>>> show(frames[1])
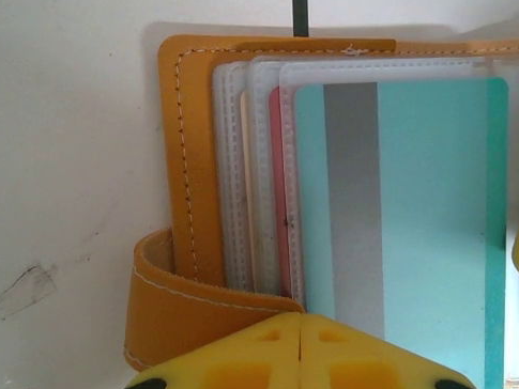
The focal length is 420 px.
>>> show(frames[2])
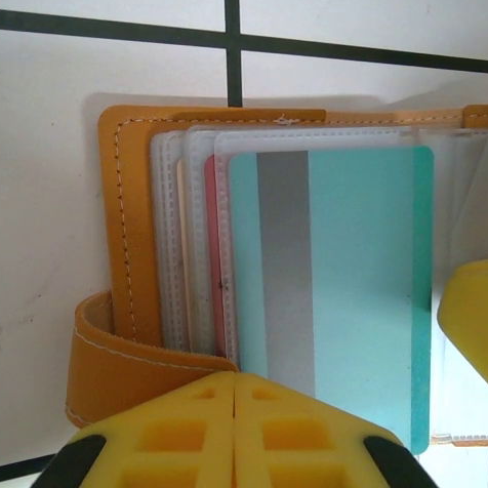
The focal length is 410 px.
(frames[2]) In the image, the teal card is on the right.
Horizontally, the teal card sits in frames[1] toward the right.
